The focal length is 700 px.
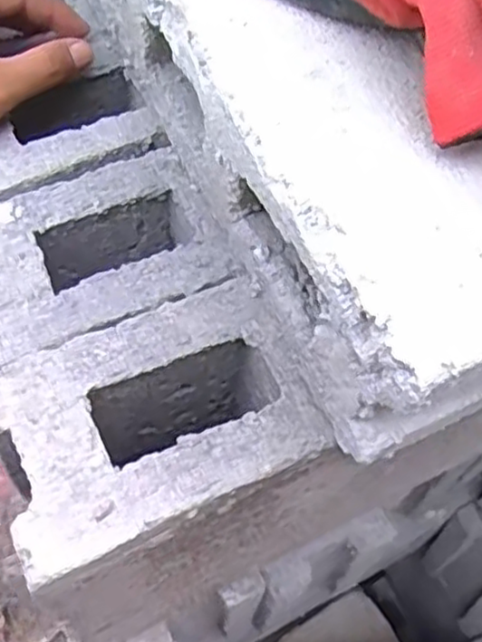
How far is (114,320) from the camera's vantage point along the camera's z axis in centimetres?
33.8

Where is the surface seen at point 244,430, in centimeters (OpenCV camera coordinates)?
(0.1, 4.8, 31.6)

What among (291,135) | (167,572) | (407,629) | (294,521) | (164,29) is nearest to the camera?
(291,135)

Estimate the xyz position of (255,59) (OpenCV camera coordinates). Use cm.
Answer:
(0.6, -11.0, 28.8)

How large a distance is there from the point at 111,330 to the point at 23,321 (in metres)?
0.04

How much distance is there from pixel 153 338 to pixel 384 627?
2.231 ft

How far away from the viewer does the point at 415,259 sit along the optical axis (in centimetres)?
24.6

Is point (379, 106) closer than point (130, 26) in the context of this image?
Yes

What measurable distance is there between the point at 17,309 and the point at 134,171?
0.10 m

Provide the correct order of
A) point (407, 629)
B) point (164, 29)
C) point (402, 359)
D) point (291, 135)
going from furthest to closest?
point (407, 629) → point (164, 29) → point (291, 135) → point (402, 359)

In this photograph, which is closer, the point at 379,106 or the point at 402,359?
the point at 402,359

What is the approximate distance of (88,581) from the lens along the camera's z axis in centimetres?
30.3

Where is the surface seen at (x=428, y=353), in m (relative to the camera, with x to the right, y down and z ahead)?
(0.060, 0.010, 0.229)

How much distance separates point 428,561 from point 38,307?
2.099 feet

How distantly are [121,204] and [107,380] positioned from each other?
10.6 centimetres

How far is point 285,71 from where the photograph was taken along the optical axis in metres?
0.29

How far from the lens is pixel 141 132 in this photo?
0.39 m

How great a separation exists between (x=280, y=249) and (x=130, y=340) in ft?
0.27

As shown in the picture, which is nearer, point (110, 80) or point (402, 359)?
point (402, 359)

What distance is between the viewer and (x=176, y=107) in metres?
0.37

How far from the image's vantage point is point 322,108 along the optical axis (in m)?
0.28

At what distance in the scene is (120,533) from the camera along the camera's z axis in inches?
11.40

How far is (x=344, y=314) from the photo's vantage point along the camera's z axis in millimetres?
248
